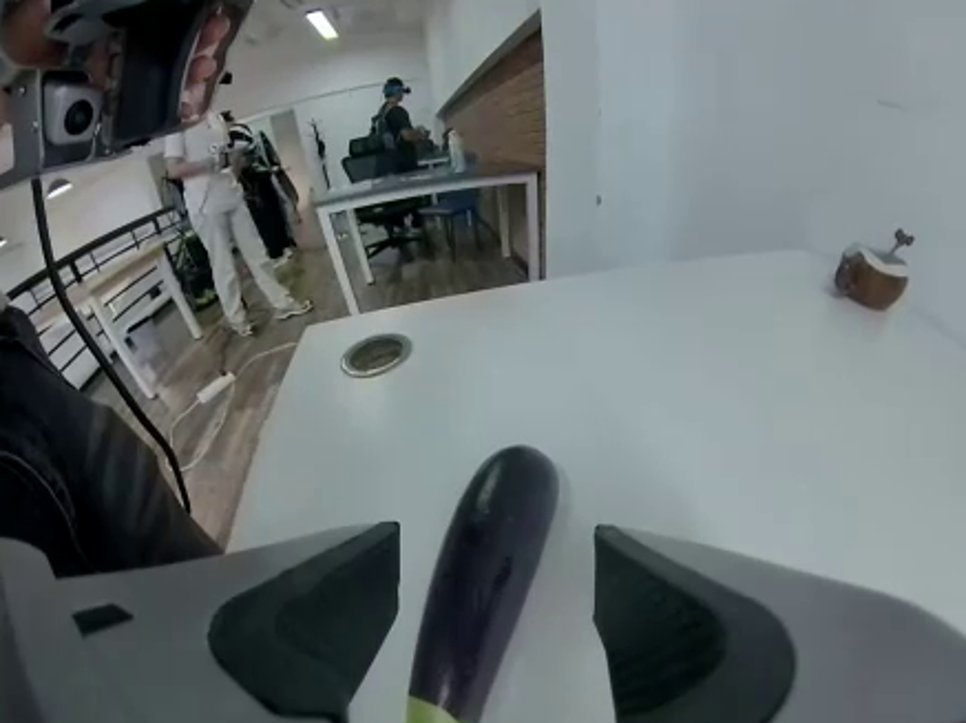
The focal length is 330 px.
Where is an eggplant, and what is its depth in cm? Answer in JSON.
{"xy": [494, 545], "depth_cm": 12.4}
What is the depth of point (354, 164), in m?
3.002
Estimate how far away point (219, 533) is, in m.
0.921
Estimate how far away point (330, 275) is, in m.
2.991
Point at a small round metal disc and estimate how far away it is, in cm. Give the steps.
Location: (370, 357)
Edge pixels: (346, 370), (407, 340)
Span in the image = sqrt((407 - 346)^2 + (370 - 340)^2) = 68 px
True span ≈ 6.6 cm
Distance from the camera = focal length * true span / span in the image = 330 * 6.6 / 68 = 32.0 cm
